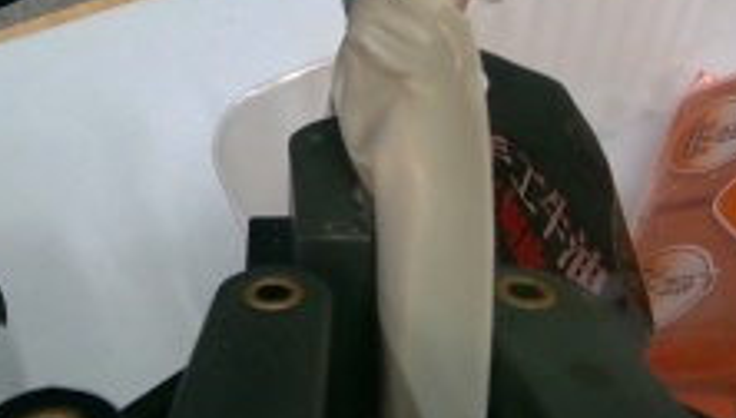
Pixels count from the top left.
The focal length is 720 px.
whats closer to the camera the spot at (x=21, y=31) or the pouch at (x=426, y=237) The pouch at (x=426, y=237)
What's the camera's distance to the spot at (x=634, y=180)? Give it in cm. Around 30.8 cm
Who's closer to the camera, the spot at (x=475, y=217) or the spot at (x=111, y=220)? The spot at (x=475, y=217)
